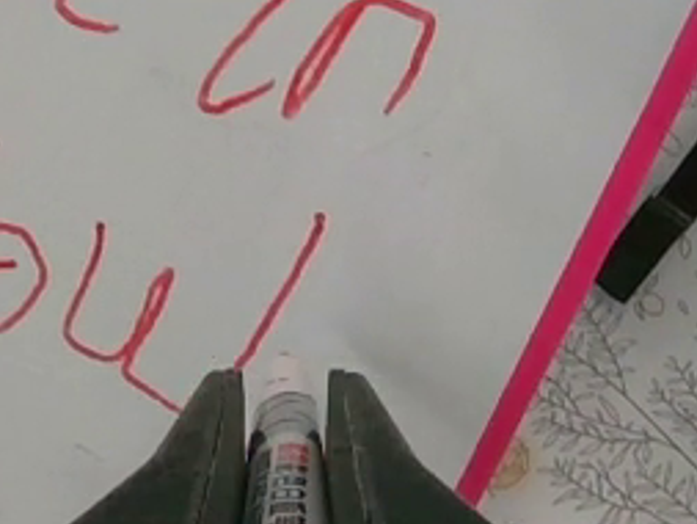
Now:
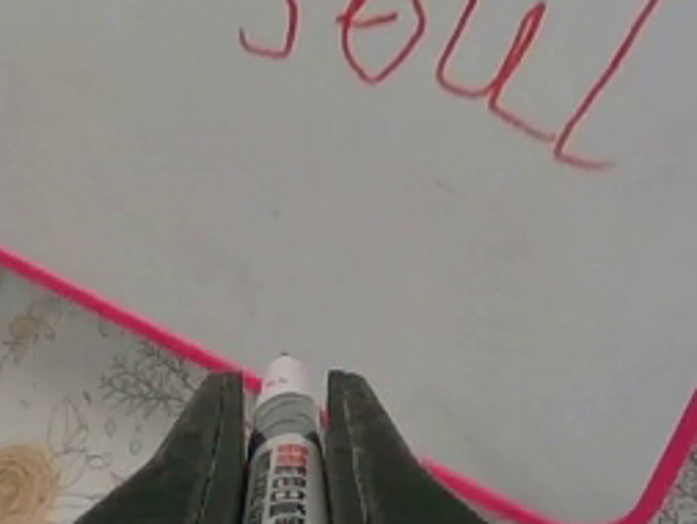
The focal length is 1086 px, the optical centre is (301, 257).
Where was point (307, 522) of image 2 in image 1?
moved
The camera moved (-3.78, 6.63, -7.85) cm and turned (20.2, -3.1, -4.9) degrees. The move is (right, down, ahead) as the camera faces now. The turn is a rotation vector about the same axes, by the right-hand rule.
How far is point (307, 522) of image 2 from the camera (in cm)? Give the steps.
Match in image 1: it moved, so can't triangulate
Estimated depth ~ 10.6 cm
